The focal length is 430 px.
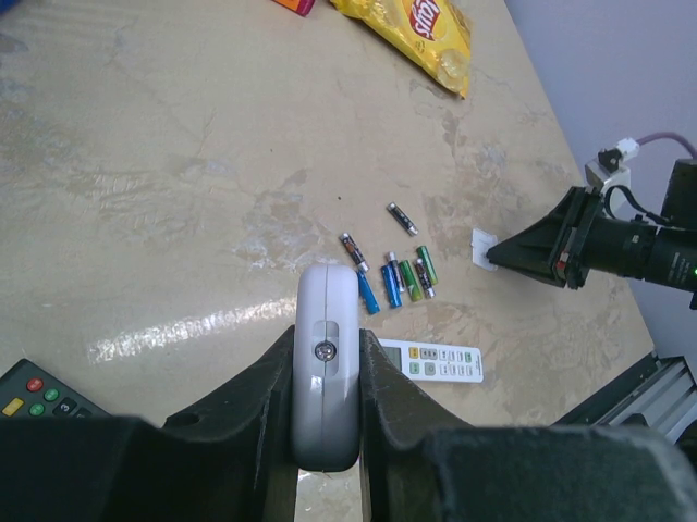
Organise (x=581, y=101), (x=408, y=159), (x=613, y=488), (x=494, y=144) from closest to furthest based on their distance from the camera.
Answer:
(x=613, y=488)
(x=408, y=159)
(x=494, y=144)
(x=581, y=101)

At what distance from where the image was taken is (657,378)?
0.64m

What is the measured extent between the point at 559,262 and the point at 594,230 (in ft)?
0.16

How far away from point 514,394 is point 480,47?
1.741ft

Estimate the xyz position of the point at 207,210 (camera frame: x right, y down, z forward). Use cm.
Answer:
(-12.3, -4.5, 35.2)

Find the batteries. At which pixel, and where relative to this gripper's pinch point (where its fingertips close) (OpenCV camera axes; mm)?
(393,281), offset (46, -8, 271)

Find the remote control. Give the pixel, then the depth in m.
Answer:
[326,315], 0.108 m

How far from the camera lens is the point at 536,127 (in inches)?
26.88

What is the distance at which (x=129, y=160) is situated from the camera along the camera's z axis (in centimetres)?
33.0

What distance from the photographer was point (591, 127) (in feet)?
2.39

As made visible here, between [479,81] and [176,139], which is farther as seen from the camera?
[479,81]

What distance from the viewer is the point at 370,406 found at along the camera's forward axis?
0.08 m

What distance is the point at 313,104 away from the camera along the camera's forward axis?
1.468 ft

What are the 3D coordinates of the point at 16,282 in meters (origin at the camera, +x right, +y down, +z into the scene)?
(-0.218, 0.011, 0.269)

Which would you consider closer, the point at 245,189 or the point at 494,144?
the point at 245,189

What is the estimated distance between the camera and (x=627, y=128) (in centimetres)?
68.5

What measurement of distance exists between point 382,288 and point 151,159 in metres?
0.23

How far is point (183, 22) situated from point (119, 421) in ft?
1.50

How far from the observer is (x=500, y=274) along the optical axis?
0.52 meters
